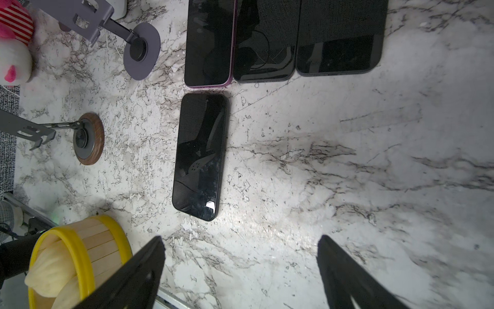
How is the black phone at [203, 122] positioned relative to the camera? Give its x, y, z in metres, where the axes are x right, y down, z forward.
(-0.046, -0.030, 0.217)
